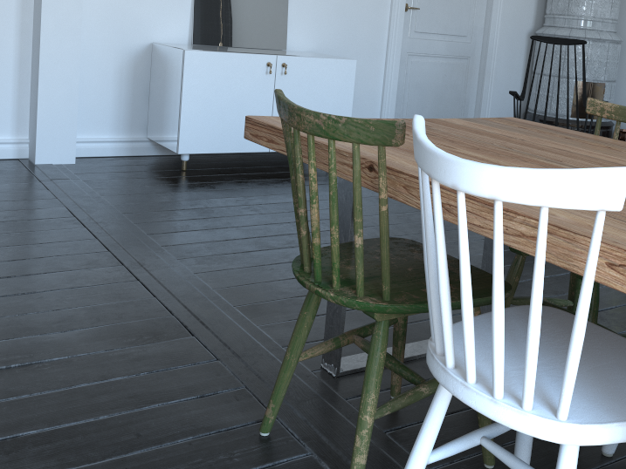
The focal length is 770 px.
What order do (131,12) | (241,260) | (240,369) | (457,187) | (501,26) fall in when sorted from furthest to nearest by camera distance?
(501,26) > (131,12) > (241,260) > (240,369) > (457,187)

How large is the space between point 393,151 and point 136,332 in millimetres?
1122

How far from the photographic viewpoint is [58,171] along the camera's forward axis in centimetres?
438

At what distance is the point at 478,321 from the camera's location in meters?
1.53

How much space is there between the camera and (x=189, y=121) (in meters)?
4.52

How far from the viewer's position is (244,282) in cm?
292

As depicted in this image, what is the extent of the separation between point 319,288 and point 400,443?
0.53 metres

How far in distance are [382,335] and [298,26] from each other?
406 cm

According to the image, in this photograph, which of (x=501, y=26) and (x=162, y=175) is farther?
(x=501, y=26)

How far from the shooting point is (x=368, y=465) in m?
1.83

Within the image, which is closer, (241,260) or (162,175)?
(241,260)

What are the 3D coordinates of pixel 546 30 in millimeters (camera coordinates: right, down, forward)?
(1964, -1708, 6211)

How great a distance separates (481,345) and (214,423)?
0.82 metres

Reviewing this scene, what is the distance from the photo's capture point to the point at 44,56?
4345 millimetres

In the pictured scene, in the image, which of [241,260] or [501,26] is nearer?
[241,260]

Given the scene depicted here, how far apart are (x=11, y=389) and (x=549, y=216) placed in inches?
57.9

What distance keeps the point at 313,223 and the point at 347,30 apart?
13.8ft

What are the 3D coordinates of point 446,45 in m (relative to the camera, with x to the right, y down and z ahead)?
(1.09, -1.54, 6.12)

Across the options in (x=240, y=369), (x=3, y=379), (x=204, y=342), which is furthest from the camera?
(x=204, y=342)

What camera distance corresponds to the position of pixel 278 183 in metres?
4.56

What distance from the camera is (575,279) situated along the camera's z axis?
235 centimetres

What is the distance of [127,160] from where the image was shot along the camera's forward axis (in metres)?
4.83

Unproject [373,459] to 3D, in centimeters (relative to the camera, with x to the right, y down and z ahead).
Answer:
(14, 51, 186)
